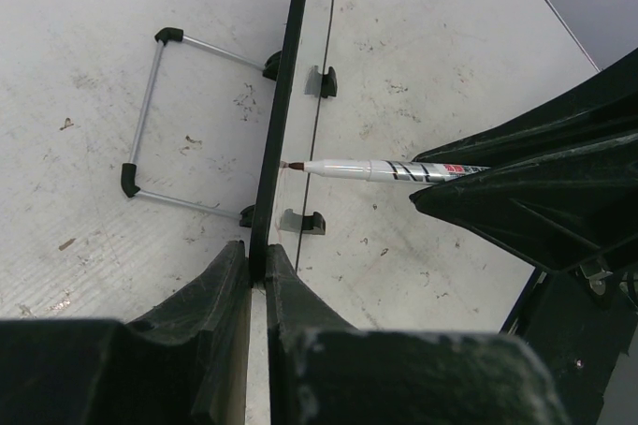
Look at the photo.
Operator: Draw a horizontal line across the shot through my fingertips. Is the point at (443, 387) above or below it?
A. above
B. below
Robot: B.
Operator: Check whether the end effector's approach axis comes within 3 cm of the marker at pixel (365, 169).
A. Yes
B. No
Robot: B.
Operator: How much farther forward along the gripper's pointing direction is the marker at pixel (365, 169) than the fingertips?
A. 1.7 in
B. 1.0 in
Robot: A.
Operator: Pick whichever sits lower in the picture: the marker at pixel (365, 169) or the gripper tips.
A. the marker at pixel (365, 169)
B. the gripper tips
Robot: B.
